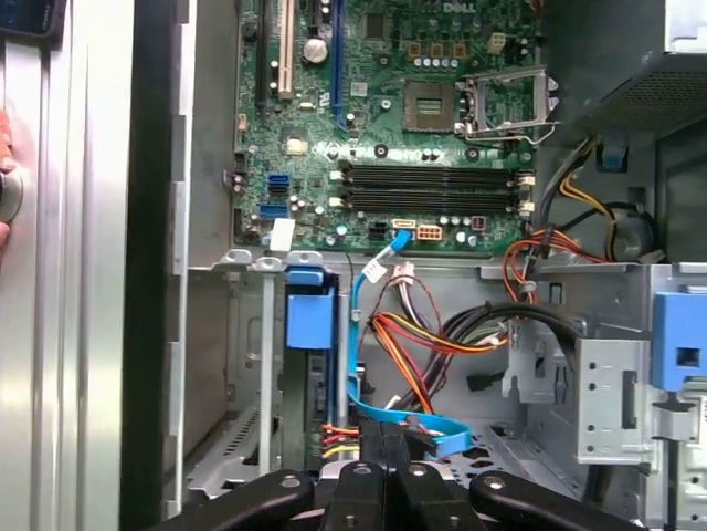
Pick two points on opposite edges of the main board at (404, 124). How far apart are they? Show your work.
Real span: about 23.4 cm
Edge pixels: (237, 120), (525, 128)
Span in pixels = sqrt((525 - 237)^2 + (128 - 120)^2) = 288 px
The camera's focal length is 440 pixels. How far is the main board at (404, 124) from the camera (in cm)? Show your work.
Distance from the camera = focal length * real span / span in pixels = 440 * 23.4 / 288 = 35.8 cm
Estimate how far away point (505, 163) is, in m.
0.360
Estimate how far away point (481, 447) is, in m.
0.338
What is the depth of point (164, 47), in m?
0.203
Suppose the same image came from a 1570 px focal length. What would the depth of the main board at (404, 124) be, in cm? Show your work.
Distance from the camera = focal length * real span / span in pixels = 1570 * 23.4 / 288 = 127.6 cm
